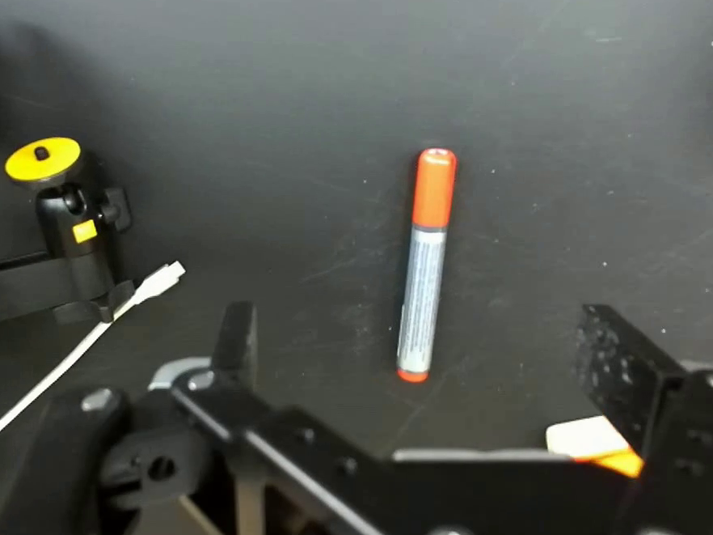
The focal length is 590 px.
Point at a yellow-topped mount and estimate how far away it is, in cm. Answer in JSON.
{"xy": [40, 163], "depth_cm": 27.3}
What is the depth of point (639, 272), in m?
0.32
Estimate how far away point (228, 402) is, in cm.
10.8
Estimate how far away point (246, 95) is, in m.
0.29
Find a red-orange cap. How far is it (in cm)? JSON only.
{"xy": [436, 171], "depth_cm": 28.6}
